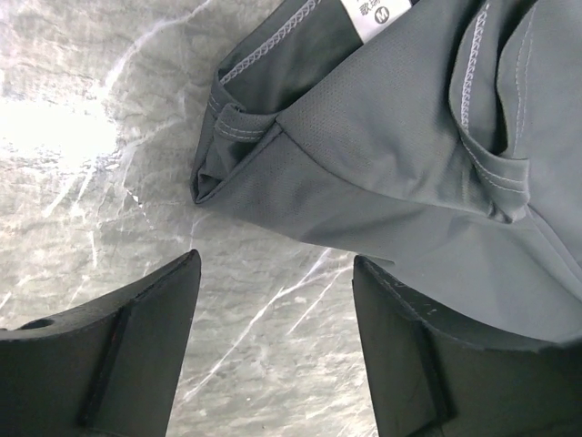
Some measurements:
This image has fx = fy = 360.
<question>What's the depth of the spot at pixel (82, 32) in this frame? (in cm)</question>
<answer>13.3 cm.</answer>
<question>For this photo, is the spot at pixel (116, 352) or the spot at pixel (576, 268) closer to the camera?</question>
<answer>The spot at pixel (116, 352) is in front.</answer>
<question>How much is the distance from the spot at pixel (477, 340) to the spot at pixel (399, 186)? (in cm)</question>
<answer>14.5 cm</answer>
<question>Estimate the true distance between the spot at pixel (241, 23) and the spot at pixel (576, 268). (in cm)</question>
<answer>33.9 cm</answer>
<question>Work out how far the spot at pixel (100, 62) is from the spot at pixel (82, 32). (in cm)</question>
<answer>It comes to 1.1 cm.</answer>
